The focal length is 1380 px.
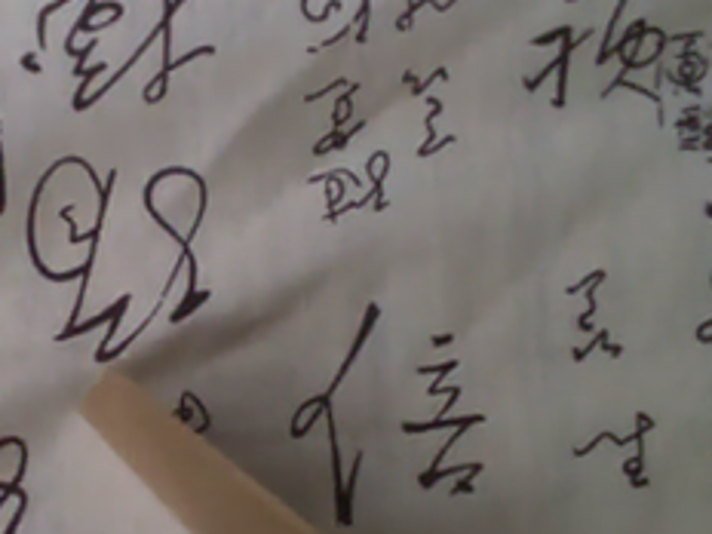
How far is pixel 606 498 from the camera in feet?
1.069

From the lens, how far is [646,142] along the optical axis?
342mm

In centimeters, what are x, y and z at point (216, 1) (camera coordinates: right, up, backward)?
(-3.2, 6.2, -32.6)

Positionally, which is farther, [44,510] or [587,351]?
[587,351]

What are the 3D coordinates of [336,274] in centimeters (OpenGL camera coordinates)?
(-0.5, -0.2, -32.3)

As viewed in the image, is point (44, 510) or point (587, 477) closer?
point (44, 510)

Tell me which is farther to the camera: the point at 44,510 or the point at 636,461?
the point at 636,461

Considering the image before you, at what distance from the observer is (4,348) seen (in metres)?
0.305

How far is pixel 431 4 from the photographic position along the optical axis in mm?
335

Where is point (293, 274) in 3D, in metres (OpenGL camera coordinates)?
(-0.014, -0.002, -0.321)

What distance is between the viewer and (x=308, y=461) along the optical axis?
12.40 inches

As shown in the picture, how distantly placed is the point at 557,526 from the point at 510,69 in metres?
0.106

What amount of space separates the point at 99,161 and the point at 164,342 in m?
0.044

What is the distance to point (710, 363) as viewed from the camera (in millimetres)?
336

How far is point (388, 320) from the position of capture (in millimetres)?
323

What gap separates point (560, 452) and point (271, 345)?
0.228 feet

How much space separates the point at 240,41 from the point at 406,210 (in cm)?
5.5

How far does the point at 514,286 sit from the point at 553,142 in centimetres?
3.5

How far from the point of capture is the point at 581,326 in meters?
0.332

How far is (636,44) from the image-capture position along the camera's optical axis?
34.4 centimetres
